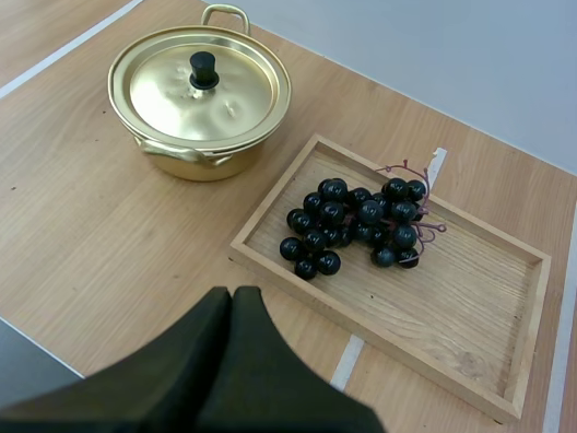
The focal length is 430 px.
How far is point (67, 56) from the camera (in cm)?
49.9
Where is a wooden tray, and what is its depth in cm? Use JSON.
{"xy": [475, 318], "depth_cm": 37.1}
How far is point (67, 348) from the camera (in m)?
0.324
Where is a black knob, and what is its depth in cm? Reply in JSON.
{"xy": [203, 68], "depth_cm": 37.2}
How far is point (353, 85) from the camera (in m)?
0.533
